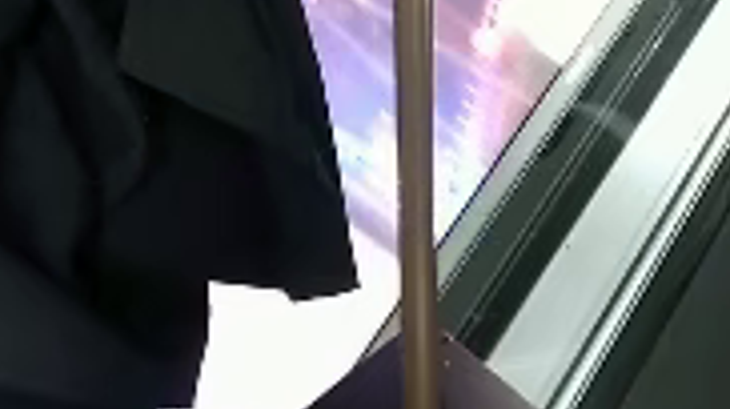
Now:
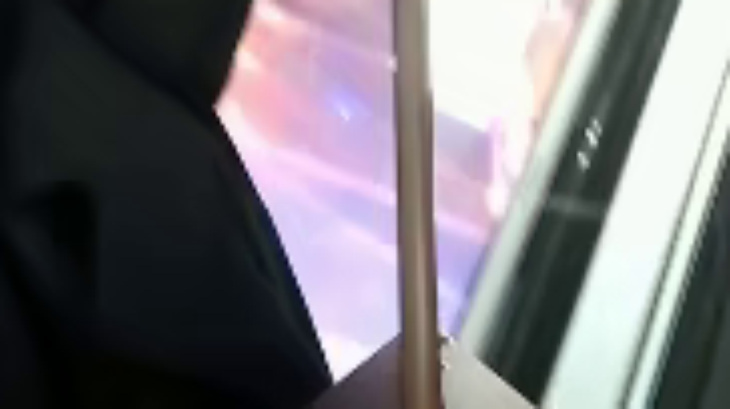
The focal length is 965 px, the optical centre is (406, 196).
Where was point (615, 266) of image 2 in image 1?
[638, 159]
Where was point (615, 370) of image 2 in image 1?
[619, 252]
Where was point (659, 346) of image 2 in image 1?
[667, 239]
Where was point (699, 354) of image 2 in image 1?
[704, 252]
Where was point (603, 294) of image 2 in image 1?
[621, 182]
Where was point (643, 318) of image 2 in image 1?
[656, 211]
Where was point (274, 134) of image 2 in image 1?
out of view
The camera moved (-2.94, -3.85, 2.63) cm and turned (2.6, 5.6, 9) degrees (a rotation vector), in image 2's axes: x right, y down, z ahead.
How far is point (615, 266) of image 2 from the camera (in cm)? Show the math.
In image 1: (638, 159)
Lens distortion: small
Corrected for the turn = (638, 159) rotated by (-2.6, -5.6, -9) degrees = (535, 175)
Shift in y = 175 - 266 = -91 px
Pixels from centre = 175 - 196 = -21 px
Depth = (focal length * move down - pixels from centre * move ahead) / shift = (965 * (-3.85) - (-21) * 2.63) / (-91) = (-3715.25 - (-55.23)) / (-91) = -3660.02 / (-91) = 40.2 cm
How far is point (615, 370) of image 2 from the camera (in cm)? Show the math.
In image 1: (619, 252)
Lens distortion: small
Corrected for the turn = (619, 252) rotated by (-2.6, -5.6, -9) degrees = (532, 268)
Shift in y = 268 - 370 = -102 px
Pixels from centre = 268 - 196 = 72 px
Depth = (focal length * move down - pixels from centre * move ahead) / shift = (965 * (-3.85) - 72 * 2.63) / (-102) = (-3715.25 - 189.36) / (-102) = -3904.61 / (-102) = 38.3 cm
